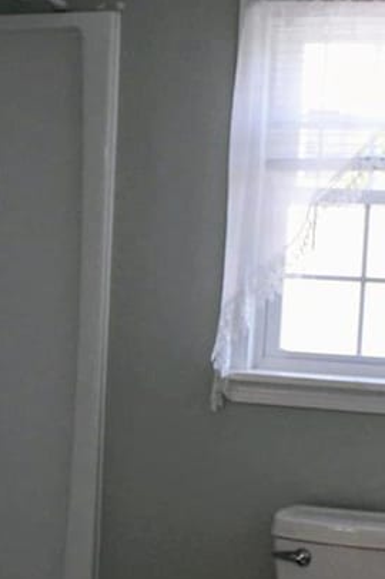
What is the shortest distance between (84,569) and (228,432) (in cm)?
52

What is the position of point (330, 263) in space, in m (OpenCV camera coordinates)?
(0.34, -0.06, 2.91)

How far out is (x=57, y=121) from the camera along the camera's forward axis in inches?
118

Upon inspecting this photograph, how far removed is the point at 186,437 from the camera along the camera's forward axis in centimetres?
293

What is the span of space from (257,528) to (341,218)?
2.64 feet

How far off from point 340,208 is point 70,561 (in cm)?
113

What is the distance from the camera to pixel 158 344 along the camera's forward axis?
9.66 ft

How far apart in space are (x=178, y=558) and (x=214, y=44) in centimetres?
130

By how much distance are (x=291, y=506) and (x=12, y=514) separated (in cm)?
75

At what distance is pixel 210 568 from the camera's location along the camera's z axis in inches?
115

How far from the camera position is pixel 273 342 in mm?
2952

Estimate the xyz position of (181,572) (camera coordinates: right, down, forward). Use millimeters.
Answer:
(-27, 736, 2940)

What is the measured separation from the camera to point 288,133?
9.35 ft

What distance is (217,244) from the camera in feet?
9.53

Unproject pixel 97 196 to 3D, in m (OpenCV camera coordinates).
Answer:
(-0.24, -0.24, 2.94)

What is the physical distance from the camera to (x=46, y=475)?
2.99 metres

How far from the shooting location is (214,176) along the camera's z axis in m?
2.90

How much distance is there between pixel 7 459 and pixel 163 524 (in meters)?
0.45
